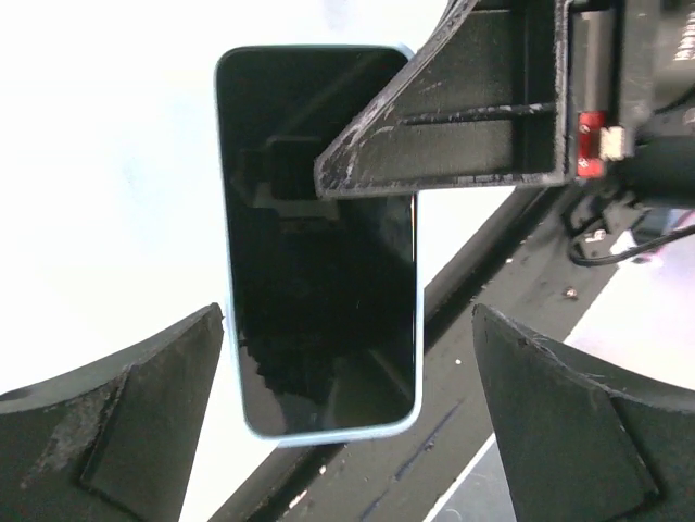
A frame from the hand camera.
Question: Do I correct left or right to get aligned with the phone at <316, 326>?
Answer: left

